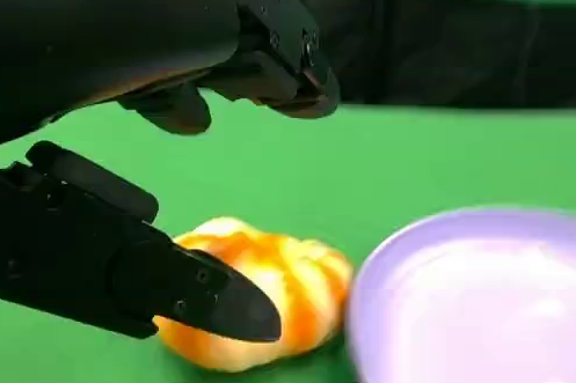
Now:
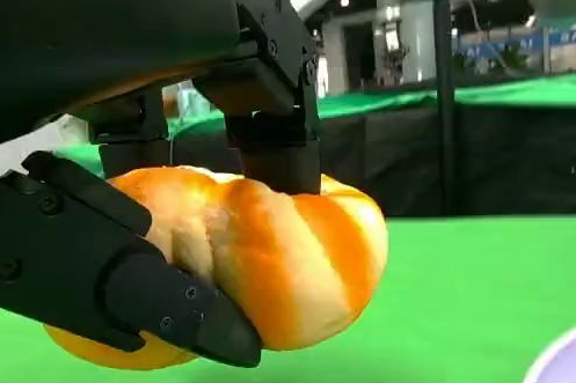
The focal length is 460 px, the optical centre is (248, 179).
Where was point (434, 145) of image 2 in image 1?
[366, 16]
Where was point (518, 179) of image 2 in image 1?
[433, 56]
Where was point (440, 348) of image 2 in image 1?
[331, 234]
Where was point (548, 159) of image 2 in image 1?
[461, 40]
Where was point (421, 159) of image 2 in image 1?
[354, 28]
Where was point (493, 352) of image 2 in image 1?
[361, 237]
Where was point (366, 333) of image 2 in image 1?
[286, 220]
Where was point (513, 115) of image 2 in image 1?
out of view
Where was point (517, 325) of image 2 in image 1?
[381, 218]
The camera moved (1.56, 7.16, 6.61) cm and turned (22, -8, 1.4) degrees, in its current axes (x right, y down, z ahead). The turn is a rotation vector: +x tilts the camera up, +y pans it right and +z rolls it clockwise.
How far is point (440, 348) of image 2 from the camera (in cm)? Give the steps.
Match in image 1: (331, 234)
Lens distortion: small
With the camera's turn undone = (331, 234) rotated by (-22, 8, -1.4) degrees = (421, 435)
Parallax in y = 435 − 348 = 87 px
Pixels from centre = 435 − 179 = 256 px
Depth = (focal length × move down − pixels from centre × move ahead) / parallax = (460 × 7.16 − 256 × 6.61) / 87 = (3293.6 − 1692.16) / 87 = 1601.44 / 87 = 18.4 cm
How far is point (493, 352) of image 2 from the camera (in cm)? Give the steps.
Match in image 1: (361, 237)
Lens distortion: small
With the camera's turn undone = (361, 237) rotated by (-22, 8, -1.4) degrees = (458, 440)
Parallax in y = 440 − 352 = 88 px
Pixels from centre = 440 − 179 = 261 px
Depth = (focal length × move down − pixels from centre × move ahead) / parallax = (460 × 7.16 − 261 × 6.61) / 88 = (3293.6 − 1725.21) / 88 = 1568.39 / 88 = 17.8 cm
